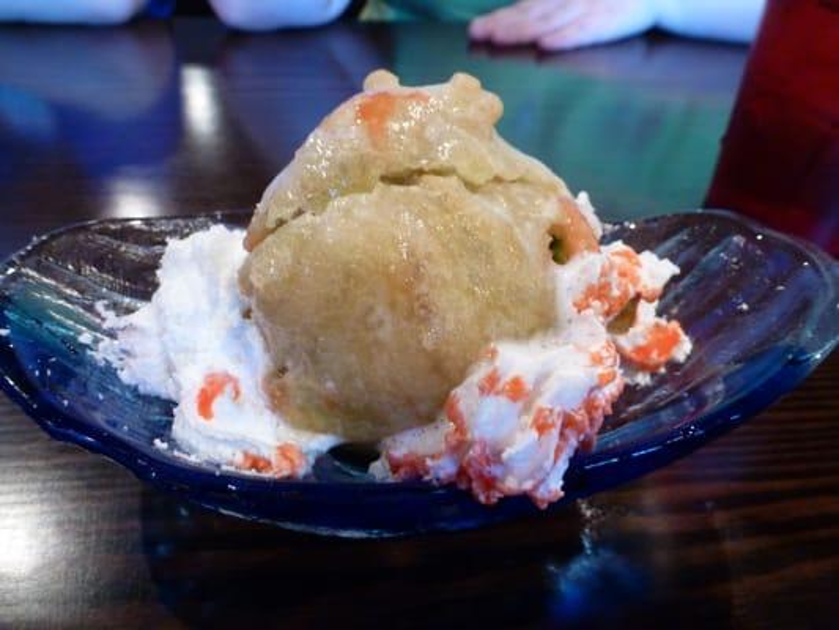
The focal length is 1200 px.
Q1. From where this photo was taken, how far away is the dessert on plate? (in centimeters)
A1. approximately 27.8 cm

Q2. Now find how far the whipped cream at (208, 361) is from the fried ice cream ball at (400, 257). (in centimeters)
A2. approximately 5.5 cm

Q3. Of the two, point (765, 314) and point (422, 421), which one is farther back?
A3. point (765, 314)

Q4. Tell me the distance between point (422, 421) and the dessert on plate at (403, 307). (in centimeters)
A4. approximately 2.9 cm

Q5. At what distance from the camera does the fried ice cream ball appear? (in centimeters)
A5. approximately 27.8 cm

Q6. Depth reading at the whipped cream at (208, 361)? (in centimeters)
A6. approximately 29.4 cm

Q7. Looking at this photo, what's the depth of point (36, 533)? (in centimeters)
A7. approximately 29.2 cm

